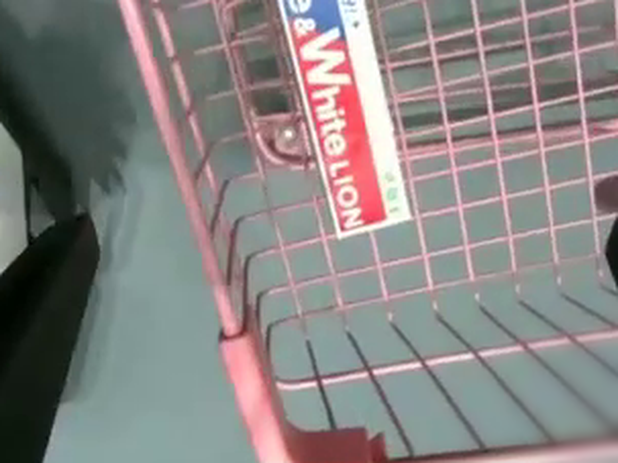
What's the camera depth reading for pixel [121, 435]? ~111.6 cm.
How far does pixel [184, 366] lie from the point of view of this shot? ~107.4 cm.
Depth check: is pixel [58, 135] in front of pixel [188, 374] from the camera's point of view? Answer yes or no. Yes.
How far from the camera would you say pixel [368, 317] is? ~100.3 cm.
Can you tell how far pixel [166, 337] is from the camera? ~105.4 cm.
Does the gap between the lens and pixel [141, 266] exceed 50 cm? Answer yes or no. Yes.
